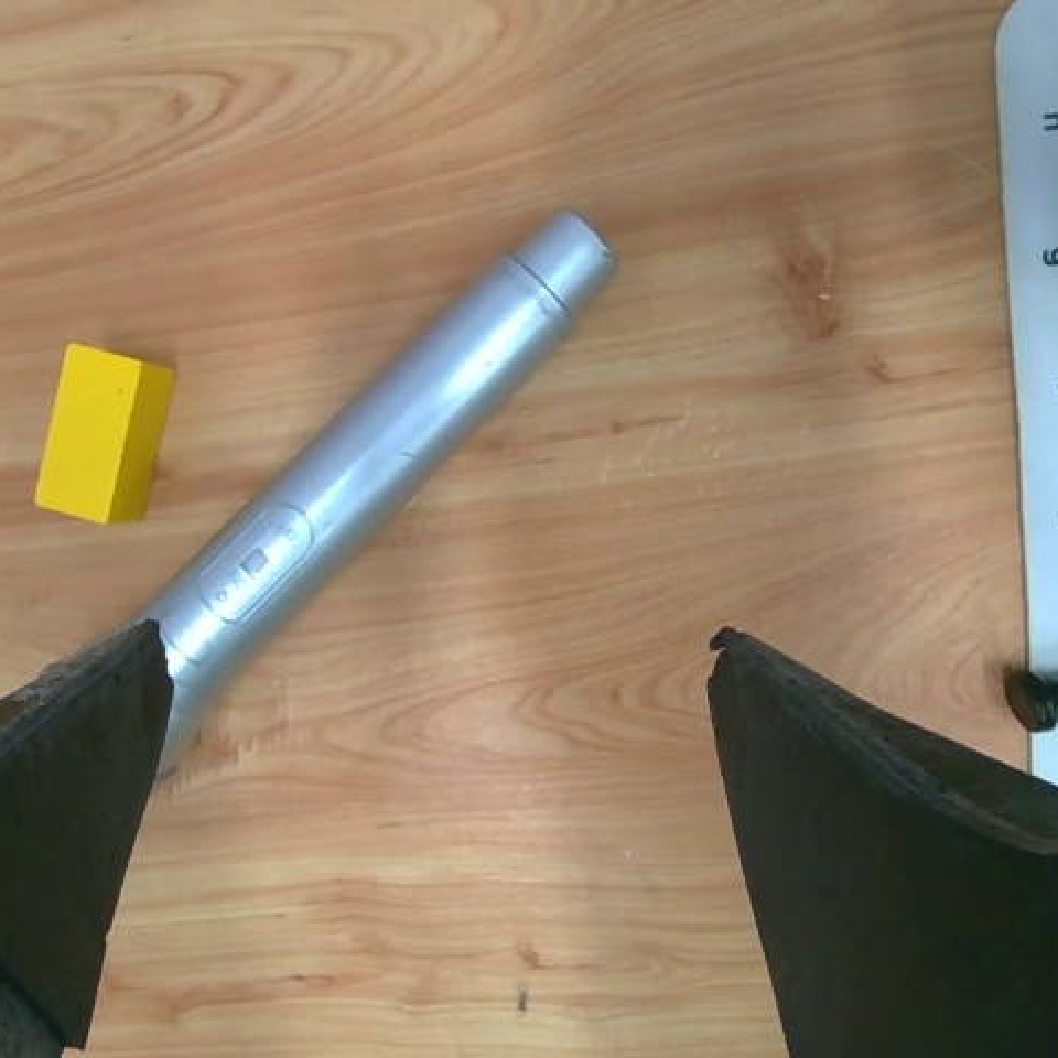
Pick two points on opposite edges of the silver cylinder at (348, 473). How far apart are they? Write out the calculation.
Real size ~ 3.0 cm
Opposite edges: (314, 441), (393, 514)
Size in the image = sqrt((393 - 314)**2 + (514 - 441)**2) = 108 px
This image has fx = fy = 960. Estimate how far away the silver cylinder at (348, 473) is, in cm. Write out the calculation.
Distance from the camera = focal length * real size / size in the image = 960 * 3.0 / 108 = 26.7 cm
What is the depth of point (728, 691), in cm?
13.9
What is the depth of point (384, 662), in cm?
30.0
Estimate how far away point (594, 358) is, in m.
0.285
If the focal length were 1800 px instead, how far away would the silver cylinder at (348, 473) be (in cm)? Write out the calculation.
Distance from the camera = focal length * real size / size in the image = 1800 * 3.0 / 108 = 50.0 cm
